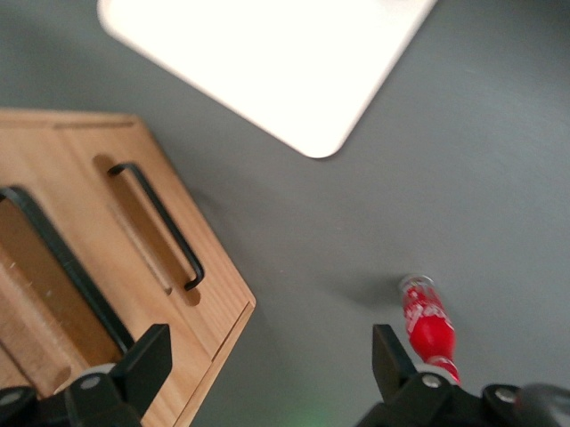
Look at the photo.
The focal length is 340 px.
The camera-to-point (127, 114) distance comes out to 0.515m.
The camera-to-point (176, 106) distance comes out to 0.497m.
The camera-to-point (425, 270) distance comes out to 0.493m.
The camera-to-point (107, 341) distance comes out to 0.283m.
